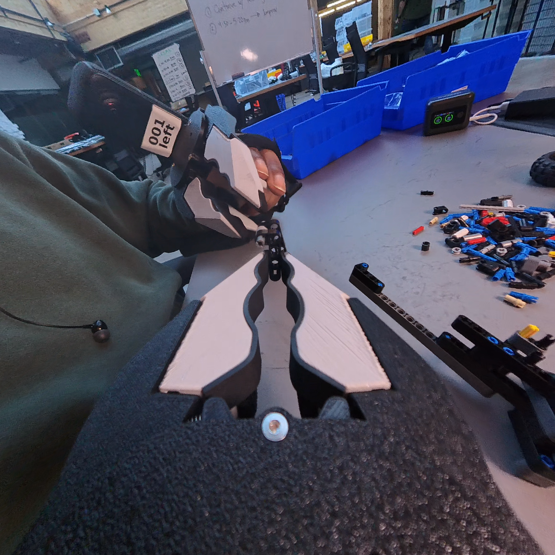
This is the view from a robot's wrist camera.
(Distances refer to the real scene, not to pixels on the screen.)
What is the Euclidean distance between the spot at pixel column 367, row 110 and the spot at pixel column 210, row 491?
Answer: approx 654 millimeters
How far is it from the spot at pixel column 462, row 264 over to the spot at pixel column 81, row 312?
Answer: I get 368 millimeters.
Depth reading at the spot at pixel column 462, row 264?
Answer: That's 227 millimeters.
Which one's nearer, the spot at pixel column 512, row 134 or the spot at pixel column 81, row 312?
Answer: Closer: the spot at pixel column 81, row 312
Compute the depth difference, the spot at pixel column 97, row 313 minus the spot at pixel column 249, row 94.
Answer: Depth difference is -2188 millimeters.
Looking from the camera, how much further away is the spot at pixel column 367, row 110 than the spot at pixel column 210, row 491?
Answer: by 468 millimeters
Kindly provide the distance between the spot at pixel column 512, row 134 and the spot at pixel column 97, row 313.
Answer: The distance is about 651 millimeters.
